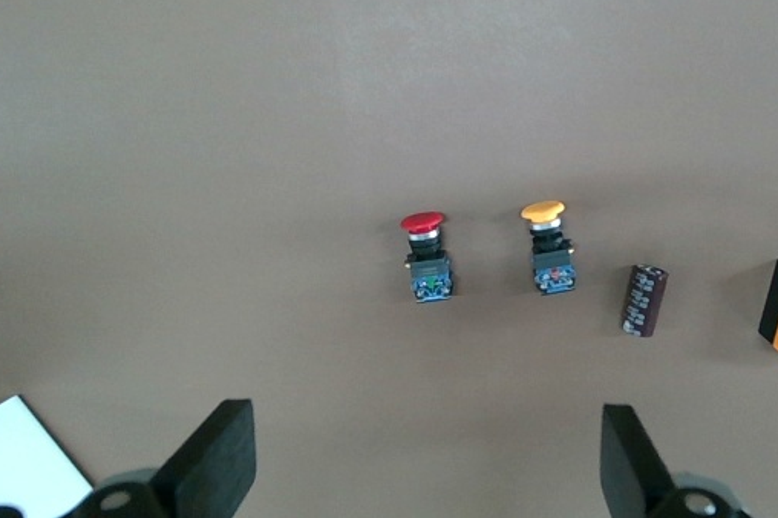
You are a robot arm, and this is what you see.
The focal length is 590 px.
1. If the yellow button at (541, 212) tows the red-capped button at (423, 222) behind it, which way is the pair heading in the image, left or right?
right
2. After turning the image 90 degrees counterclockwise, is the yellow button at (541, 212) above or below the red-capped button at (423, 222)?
above
